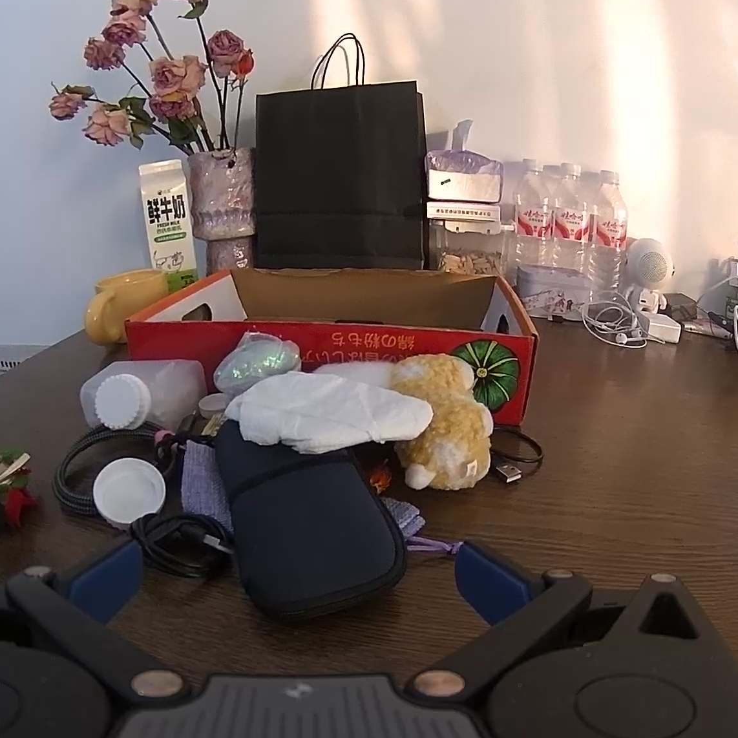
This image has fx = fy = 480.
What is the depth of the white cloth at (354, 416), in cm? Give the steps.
Physical span ≈ 11.3 cm
Edges: (227, 406), (429, 423)
Span in pixels = √((429 − 227)² + (423 − 406)²) = 203 px
Distance = focal length × physical span ÷ span in pixels = 480 × 11.3 ÷ 203 = 26.7 cm
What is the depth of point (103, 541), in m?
0.25
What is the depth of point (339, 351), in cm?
34.4
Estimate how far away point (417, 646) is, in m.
0.18
